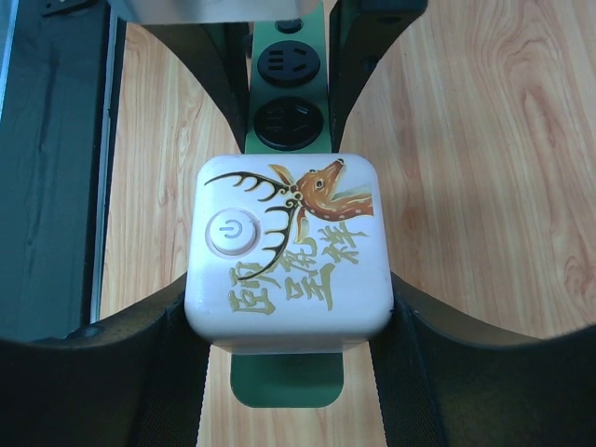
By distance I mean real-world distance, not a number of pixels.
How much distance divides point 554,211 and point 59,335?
39.7 centimetres

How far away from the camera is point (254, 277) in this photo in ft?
0.309

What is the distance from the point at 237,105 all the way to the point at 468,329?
0.452ft

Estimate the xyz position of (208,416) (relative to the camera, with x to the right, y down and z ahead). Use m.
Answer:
(-0.063, 0.143, 0.262)

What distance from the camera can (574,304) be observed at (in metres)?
0.225

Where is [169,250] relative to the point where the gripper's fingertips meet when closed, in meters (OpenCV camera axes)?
(-0.104, 0.003, 0.155)

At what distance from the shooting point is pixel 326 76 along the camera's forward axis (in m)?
0.197

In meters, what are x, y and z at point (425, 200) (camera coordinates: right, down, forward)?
(0.096, -0.015, 0.263)

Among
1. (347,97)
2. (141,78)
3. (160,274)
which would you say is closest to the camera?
(347,97)

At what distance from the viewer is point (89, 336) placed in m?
0.073

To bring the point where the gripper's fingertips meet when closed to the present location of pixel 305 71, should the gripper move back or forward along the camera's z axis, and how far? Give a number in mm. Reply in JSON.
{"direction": "forward", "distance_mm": 44}

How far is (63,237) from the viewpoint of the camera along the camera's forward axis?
1.081ft

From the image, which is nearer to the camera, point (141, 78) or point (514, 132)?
point (514, 132)

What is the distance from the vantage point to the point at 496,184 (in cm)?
25.4

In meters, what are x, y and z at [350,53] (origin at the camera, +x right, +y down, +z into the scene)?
(0.022, -0.064, 0.137)

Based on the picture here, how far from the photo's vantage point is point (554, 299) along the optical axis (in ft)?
0.751

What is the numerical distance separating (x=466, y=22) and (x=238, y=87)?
22.7cm

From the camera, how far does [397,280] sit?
11.8 cm

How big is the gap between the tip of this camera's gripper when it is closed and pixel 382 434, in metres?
0.157

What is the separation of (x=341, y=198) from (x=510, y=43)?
268 millimetres

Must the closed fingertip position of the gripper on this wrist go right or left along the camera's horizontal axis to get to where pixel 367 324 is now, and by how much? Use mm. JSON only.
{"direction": "right", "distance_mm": 20}

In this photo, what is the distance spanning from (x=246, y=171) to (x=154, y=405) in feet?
0.211

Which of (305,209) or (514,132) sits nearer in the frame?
(305,209)

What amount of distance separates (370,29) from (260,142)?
84 mm

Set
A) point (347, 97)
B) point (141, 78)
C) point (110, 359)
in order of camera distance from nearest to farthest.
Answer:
point (110, 359)
point (347, 97)
point (141, 78)

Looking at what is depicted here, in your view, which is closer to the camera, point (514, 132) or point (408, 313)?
point (408, 313)

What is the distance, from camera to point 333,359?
13.9 cm
